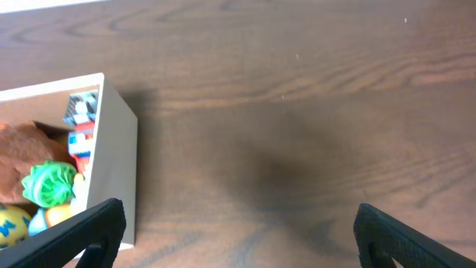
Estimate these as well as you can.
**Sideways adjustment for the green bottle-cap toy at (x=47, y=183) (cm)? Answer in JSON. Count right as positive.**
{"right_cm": -20.4}

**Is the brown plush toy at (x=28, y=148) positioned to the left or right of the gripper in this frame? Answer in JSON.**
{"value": "left"}

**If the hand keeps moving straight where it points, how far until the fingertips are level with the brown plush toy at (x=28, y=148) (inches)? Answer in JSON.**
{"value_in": 6.5}

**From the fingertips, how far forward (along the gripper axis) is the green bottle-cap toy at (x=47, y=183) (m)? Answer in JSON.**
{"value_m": 0.139}

